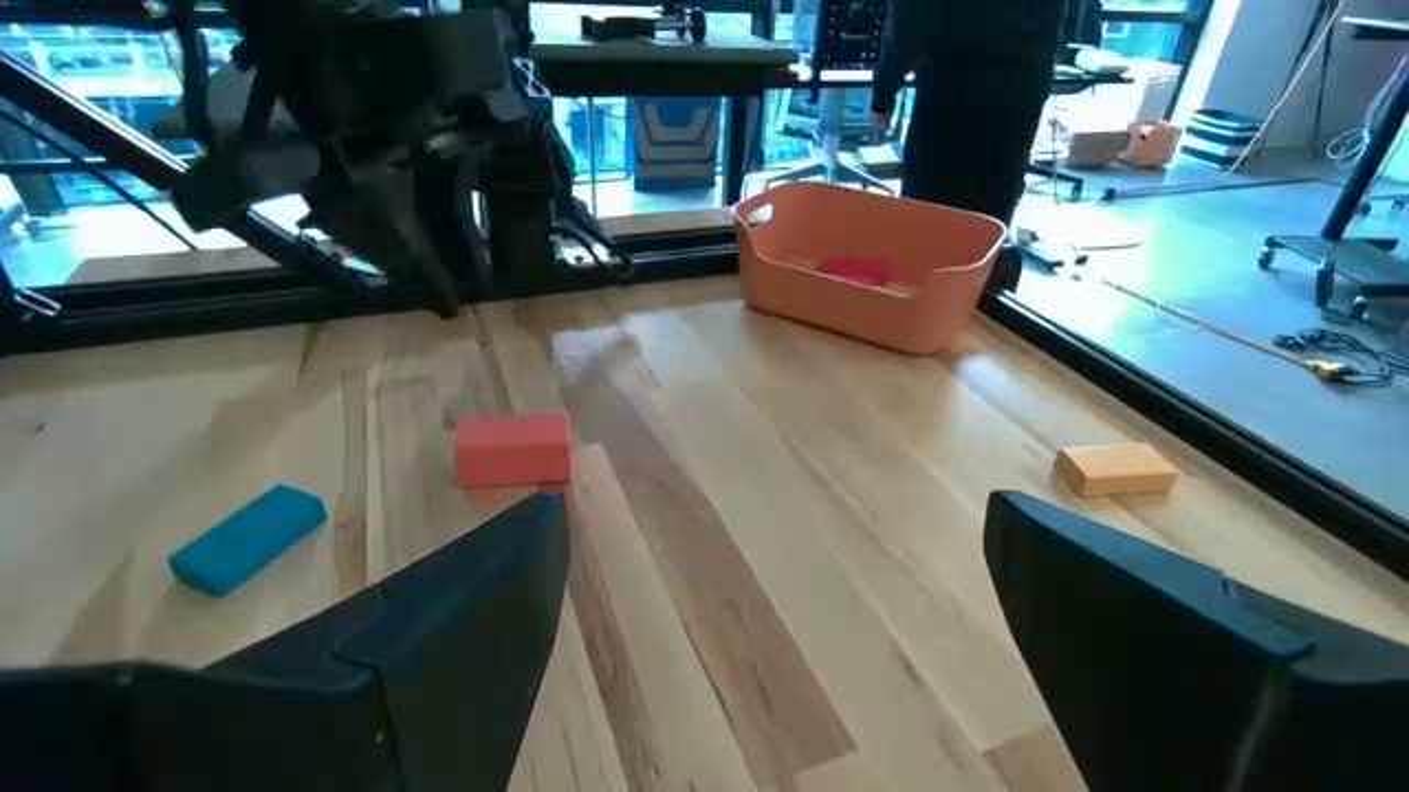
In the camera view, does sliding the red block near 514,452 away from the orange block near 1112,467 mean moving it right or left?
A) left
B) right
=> A)
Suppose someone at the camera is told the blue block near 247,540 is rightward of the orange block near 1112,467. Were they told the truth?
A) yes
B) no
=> B)
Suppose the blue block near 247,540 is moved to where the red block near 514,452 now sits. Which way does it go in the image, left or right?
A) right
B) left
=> A)
